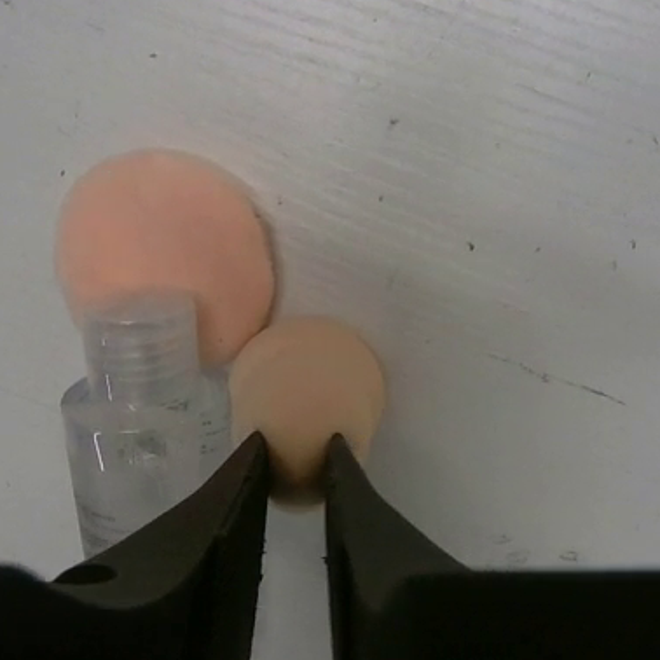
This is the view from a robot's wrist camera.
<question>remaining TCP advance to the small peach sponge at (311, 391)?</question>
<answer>1.7 cm</answer>
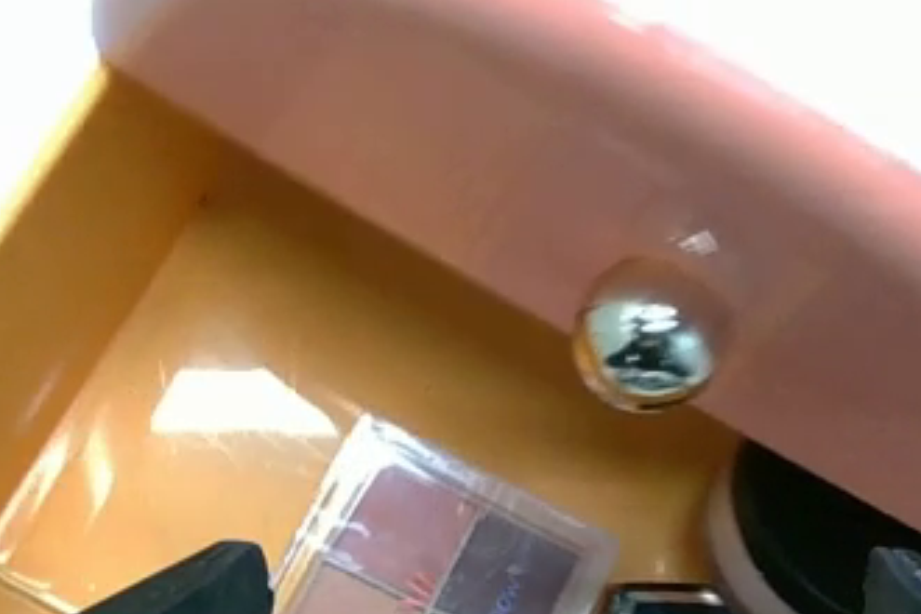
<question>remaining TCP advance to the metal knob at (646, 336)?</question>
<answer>3.0 cm</answer>
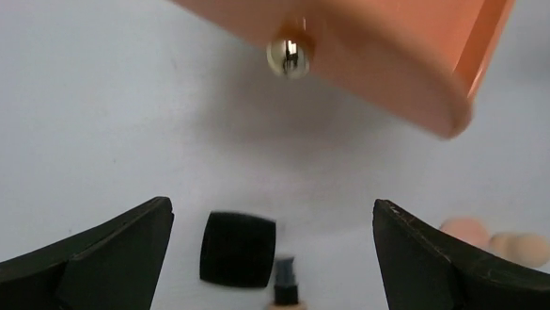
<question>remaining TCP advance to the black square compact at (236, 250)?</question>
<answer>7.2 cm</answer>
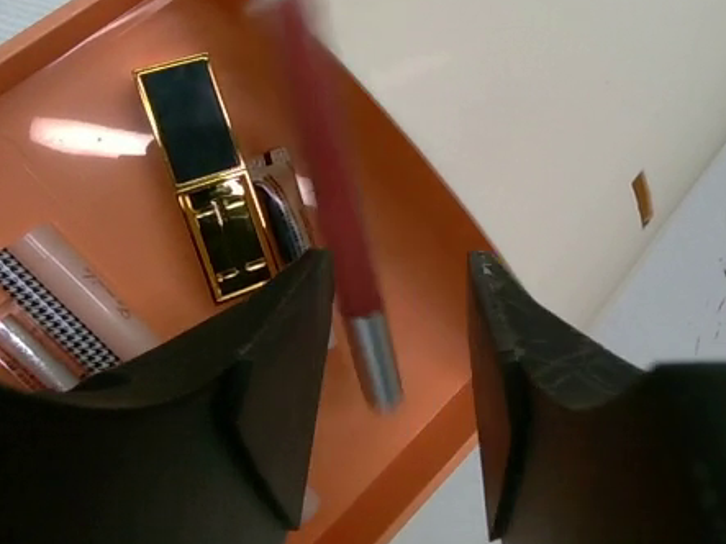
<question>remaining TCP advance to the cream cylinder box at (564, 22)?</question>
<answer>7.4 cm</answer>
